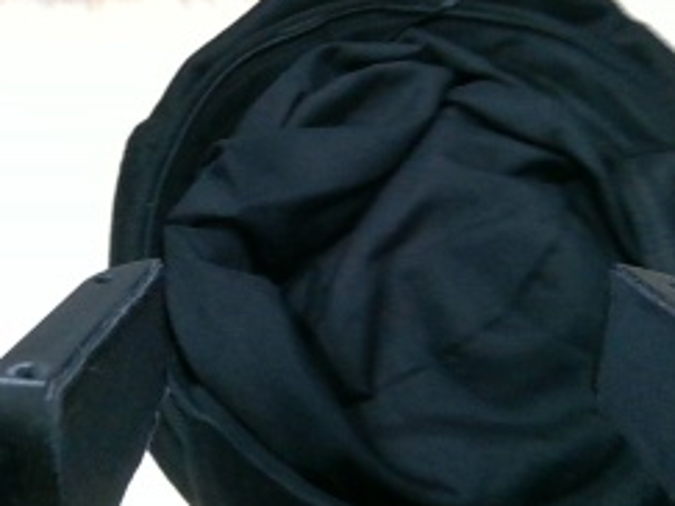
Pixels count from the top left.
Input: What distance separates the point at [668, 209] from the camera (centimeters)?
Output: ~19.2 cm.
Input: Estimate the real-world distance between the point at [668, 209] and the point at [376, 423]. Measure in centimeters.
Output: ~11.3 cm.
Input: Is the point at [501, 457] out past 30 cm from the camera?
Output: No.
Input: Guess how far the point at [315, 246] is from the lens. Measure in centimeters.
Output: ~20.2 cm.
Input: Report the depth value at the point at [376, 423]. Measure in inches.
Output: ~6.9 in.
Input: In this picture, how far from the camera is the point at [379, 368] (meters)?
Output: ~0.185 m.
